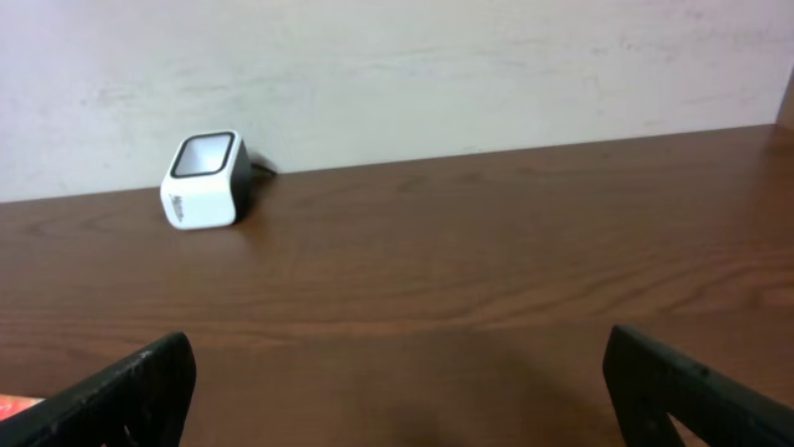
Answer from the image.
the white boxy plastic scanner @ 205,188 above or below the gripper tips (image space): above
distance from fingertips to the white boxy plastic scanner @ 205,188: 0.437 metres
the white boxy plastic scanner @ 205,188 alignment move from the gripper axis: left 0.221 metres, down 0.086 metres
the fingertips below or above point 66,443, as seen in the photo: above
